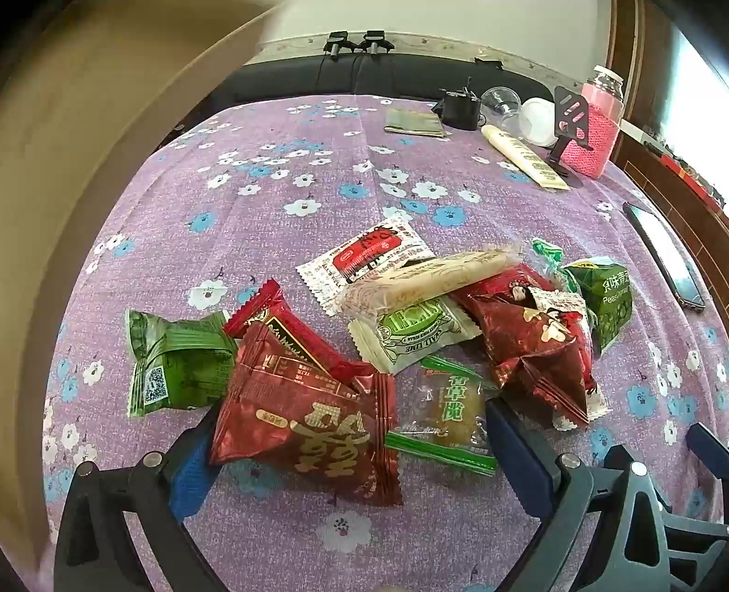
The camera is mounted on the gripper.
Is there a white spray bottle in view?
No.
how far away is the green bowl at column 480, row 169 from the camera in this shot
Can't see any green bowl.
How far back from the lens is the green packet at column 176, row 362?
~8.9 cm.
Where in the image can you see a white lime packet?
column 412, row 334
At what distance from the camera does pixel column 405, row 472 appear?
~9.3 cm.
How far away does the purple flowered tablecloth at column 283, row 191 sit from the point where this was shot?
~21.8 cm.
From the camera, how far is the green pea bag at column 603, row 293?
~12.1 cm.
